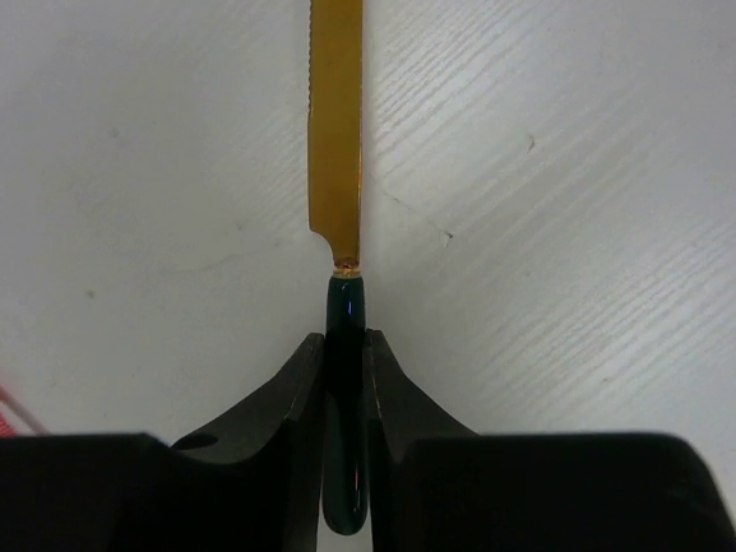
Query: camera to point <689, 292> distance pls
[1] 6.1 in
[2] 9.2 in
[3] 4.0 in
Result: [1] 6.1 in
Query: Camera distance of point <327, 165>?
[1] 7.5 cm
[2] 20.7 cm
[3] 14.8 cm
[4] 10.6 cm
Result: [3] 14.8 cm
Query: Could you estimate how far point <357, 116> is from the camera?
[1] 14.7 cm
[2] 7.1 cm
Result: [1] 14.7 cm
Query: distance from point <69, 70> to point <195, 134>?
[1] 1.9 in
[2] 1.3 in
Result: [1] 1.9 in
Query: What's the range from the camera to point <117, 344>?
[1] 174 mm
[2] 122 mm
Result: [1] 174 mm
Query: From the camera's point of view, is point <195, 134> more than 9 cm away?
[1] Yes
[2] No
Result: [1] Yes
